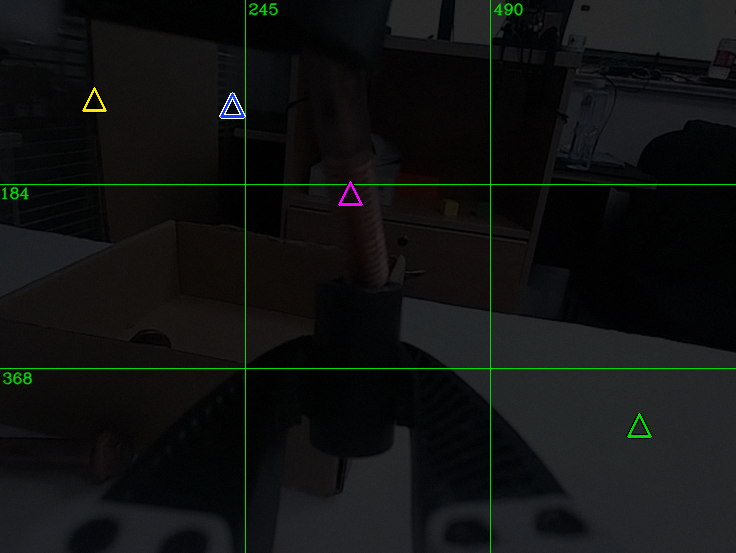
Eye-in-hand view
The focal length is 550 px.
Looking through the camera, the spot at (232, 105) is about 63.9 inches away.
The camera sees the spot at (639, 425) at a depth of 11.5 inches.
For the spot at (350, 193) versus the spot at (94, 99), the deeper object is the spot at (94, 99).
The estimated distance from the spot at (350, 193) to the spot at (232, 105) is 64.4 inches.
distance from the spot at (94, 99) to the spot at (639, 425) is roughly 40.6 inches
